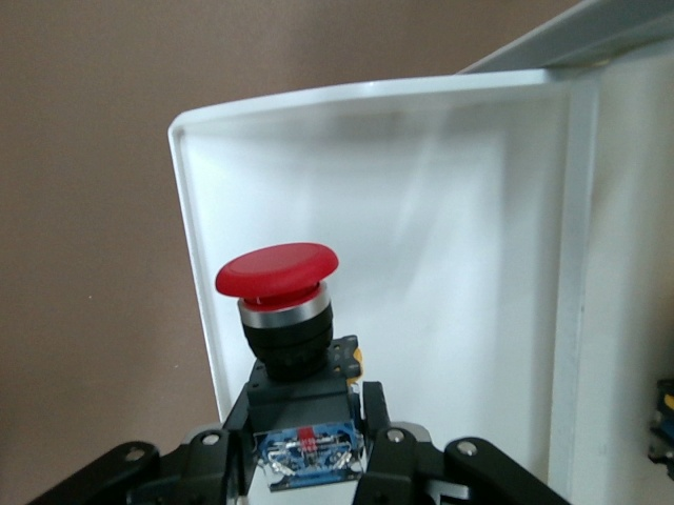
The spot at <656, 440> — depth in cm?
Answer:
17.2 cm
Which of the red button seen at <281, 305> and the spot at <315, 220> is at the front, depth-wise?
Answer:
The red button seen at <281, 305>
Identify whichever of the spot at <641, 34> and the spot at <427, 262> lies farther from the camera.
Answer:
The spot at <427, 262>
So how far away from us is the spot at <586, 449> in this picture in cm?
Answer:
20.2 cm
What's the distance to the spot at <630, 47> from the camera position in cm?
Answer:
13.0 cm
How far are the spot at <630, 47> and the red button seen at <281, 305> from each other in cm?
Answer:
13.9 cm
